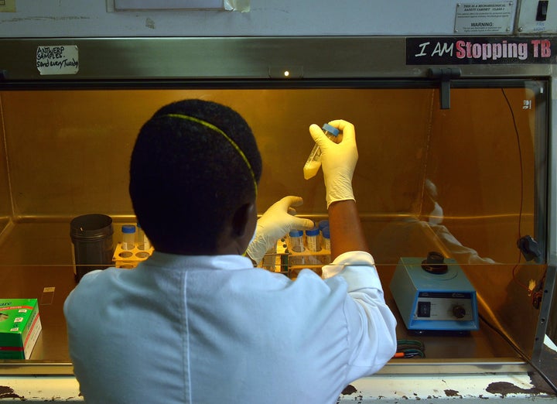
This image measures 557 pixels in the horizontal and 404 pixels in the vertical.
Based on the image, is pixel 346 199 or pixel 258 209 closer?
pixel 346 199

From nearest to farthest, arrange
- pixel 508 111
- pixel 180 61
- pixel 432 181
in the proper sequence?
1. pixel 180 61
2. pixel 508 111
3. pixel 432 181

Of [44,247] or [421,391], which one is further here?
[44,247]

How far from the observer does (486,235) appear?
5.06 ft

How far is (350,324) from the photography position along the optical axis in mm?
849

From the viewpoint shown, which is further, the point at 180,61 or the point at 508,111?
the point at 508,111

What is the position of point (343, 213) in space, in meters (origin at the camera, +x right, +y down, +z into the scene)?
(0.16, 0.03, 1.26)

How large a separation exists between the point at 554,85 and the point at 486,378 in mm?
751

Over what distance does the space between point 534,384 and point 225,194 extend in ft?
3.43

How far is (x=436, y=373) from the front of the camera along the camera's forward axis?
134 cm

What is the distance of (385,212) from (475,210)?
0.28m

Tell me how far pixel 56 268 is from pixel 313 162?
859mm

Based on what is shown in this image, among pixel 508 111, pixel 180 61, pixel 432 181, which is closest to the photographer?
pixel 180 61

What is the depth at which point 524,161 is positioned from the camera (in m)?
1.37

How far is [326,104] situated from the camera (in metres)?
1.54

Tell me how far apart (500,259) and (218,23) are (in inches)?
38.4

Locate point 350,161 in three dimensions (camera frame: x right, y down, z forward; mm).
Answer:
(186, -105, 1345)

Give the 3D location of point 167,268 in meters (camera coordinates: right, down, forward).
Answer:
(-0.16, 0.10, 0.76)

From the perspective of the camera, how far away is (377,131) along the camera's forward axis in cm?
164

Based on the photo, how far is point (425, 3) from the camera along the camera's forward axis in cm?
119

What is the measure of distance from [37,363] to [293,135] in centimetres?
94

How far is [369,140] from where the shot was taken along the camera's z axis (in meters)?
1.64

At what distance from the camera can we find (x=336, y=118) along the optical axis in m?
1.55
